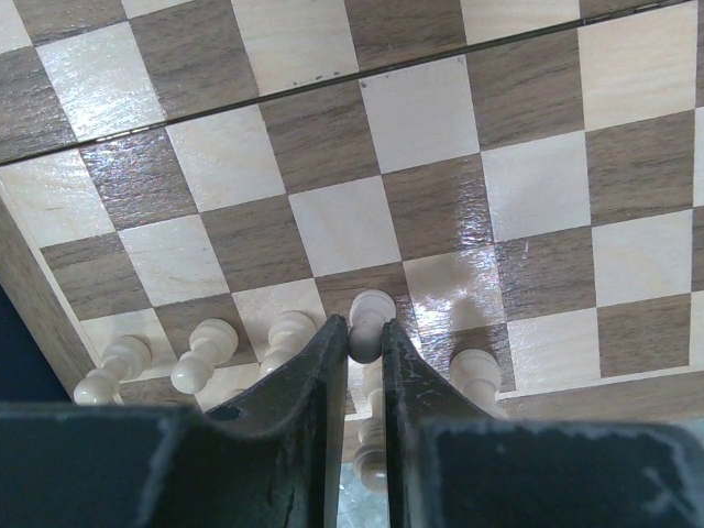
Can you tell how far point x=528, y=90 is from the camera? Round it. 5 inches.
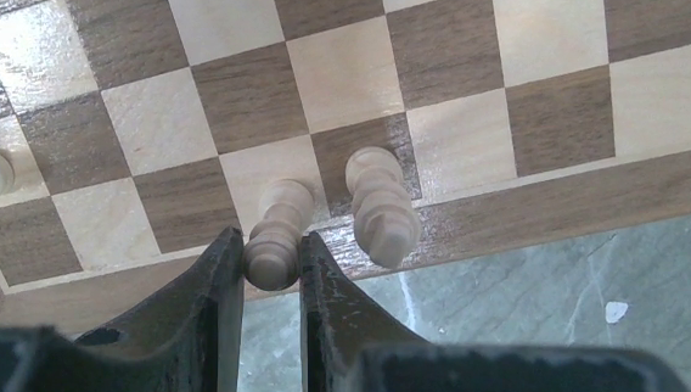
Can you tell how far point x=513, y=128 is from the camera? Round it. 7 inches.
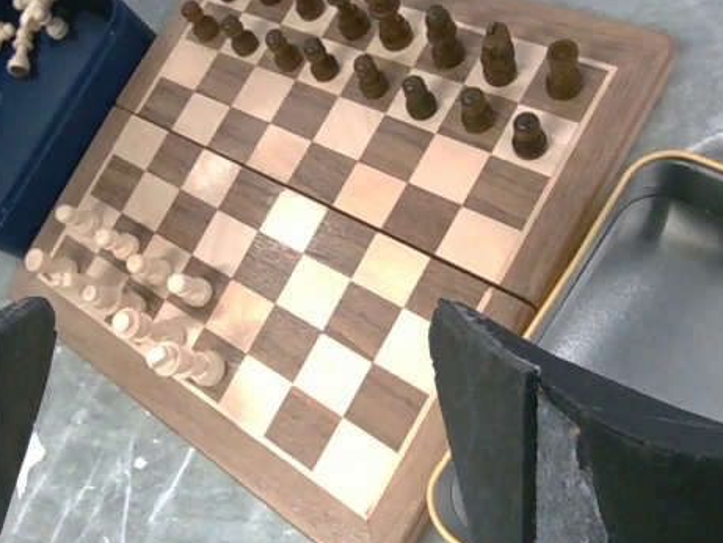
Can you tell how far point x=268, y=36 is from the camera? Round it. 15 inches.
